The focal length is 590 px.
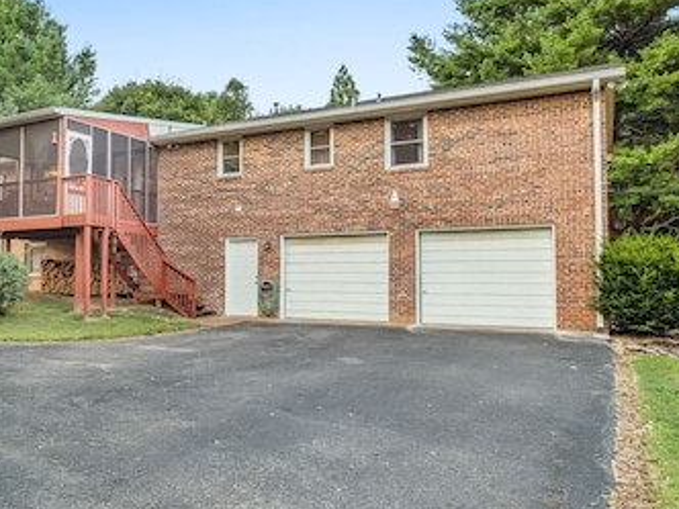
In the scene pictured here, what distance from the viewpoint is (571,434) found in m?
5.12

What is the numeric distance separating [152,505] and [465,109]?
424 inches

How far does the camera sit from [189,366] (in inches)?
290

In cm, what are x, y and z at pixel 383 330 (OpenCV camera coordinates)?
(76, 150, 1172)

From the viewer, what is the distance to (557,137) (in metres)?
11.8

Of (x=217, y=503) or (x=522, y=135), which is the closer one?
(x=217, y=503)

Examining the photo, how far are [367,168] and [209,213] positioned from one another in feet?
13.6

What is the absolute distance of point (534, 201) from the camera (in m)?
11.8

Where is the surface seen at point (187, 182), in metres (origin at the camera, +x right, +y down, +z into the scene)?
(-3.99, -1.82, 14.75)

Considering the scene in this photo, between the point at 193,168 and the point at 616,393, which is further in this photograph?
the point at 193,168

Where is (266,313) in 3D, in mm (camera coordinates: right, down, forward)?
(-1784, 1408, 13631)

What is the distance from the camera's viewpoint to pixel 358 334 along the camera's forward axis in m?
11.0

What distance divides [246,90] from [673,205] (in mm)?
31448

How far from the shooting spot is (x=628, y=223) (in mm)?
20272

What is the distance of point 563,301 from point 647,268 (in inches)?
61.5

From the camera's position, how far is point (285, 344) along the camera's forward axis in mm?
9642

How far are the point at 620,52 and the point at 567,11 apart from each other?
92.3 inches

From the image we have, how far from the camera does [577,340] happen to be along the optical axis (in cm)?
1049

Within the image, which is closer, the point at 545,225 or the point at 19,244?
the point at 545,225

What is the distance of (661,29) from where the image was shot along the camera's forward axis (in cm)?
2011

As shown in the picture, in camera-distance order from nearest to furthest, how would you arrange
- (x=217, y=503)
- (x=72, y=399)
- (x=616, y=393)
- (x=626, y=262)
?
(x=217, y=503), (x=72, y=399), (x=616, y=393), (x=626, y=262)

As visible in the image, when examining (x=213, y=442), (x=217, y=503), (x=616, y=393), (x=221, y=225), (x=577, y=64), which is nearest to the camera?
(x=217, y=503)

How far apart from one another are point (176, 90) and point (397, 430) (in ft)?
123
